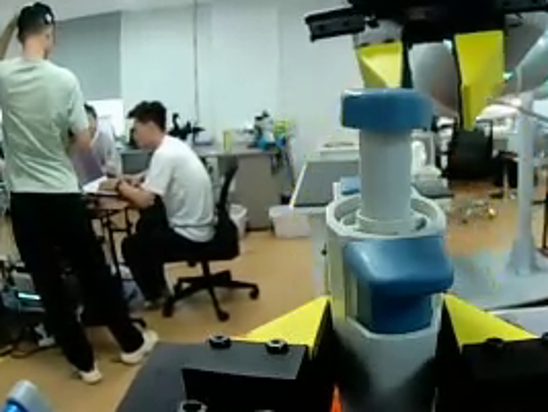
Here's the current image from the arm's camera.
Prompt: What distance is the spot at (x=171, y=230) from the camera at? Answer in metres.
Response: ~2.44 m

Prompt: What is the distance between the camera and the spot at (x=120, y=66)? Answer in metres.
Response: ~5.28 m

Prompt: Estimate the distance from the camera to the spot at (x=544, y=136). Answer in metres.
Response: ~4.08 m

